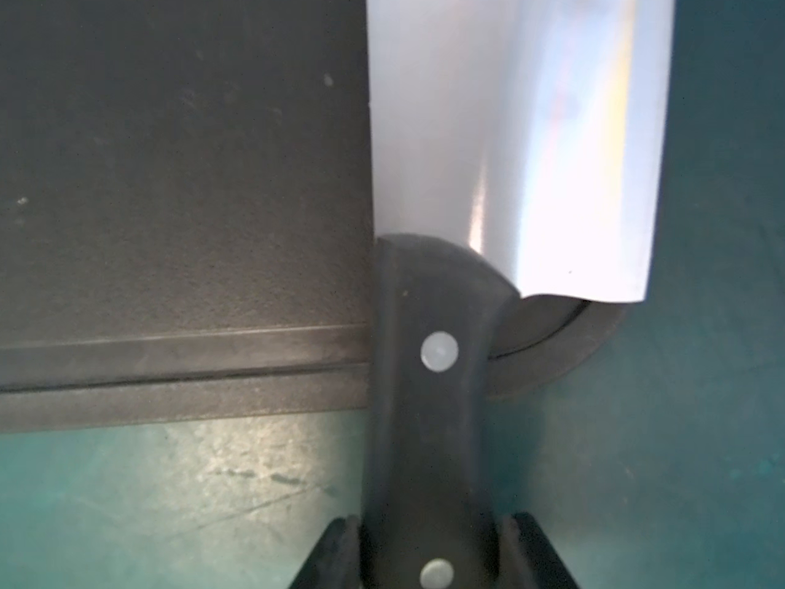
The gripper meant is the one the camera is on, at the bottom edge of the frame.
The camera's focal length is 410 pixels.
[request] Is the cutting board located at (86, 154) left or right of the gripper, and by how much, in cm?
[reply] left: 7.8 cm
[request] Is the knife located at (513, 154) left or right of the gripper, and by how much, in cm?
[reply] right: 1.9 cm
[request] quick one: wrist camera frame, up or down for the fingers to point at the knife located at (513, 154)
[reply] up
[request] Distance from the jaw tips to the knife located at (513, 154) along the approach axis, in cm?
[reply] about 3.0 cm
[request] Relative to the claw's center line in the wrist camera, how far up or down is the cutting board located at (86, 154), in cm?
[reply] up: 7.8 cm
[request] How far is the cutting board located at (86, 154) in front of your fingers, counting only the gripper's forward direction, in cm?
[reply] about 3.9 cm
